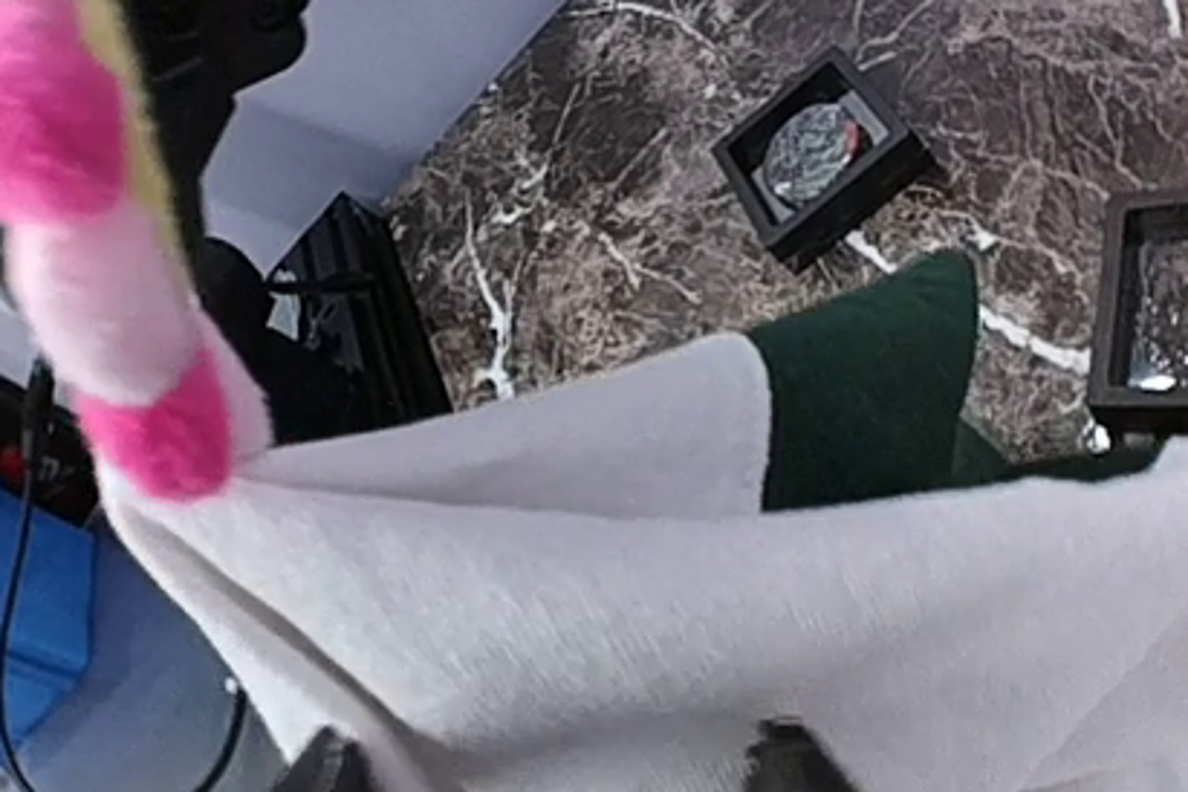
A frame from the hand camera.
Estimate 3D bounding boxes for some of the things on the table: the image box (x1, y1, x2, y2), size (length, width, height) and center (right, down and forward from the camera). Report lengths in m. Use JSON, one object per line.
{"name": "black square box", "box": [714, 49, 934, 272], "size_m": [0.074, 0.072, 0.019], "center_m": [0.088, -0.091, 0.368]}

